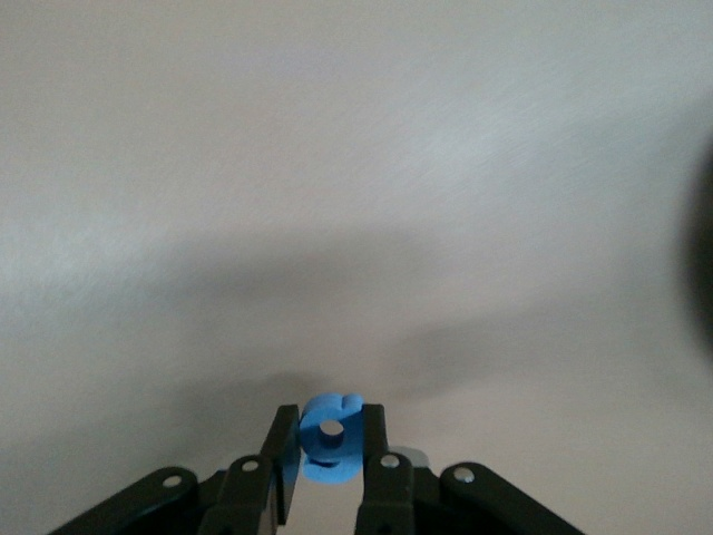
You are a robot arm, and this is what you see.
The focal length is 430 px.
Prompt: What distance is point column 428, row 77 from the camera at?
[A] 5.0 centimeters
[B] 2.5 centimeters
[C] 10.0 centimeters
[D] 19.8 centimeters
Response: D

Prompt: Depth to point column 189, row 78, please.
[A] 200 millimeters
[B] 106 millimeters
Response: A

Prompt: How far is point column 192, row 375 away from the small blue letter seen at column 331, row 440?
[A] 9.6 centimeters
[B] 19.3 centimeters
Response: A

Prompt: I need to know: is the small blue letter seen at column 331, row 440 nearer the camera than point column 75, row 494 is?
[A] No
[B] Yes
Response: B

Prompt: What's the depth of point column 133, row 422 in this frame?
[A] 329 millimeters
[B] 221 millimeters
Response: B

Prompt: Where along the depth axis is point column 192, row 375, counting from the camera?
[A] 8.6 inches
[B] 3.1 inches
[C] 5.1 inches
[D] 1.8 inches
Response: A

